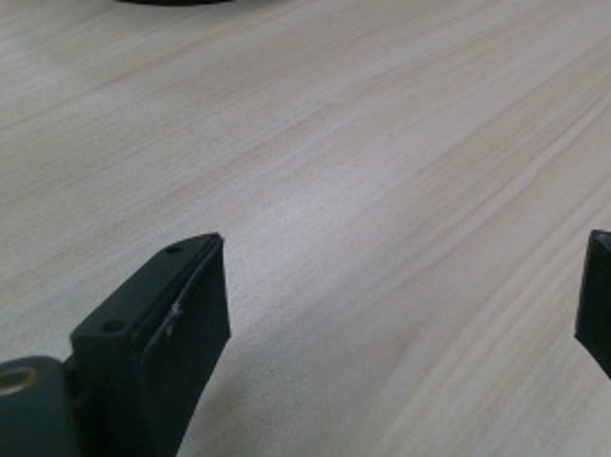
less depth (pixel (x=424, y=379) vs pixel (x=66, y=390)) ... Pixel (x=66, y=390)
pixel (x=321, y=235) distance to camera ... 148 millimetres
distance camera to pixel (x=296, y=435) ... 122 millimetres
depth to pixel (x=156, y=278) ... 81 millimetres
lens-to-pixel (x=422, y=82) distance ... 181 millimetres
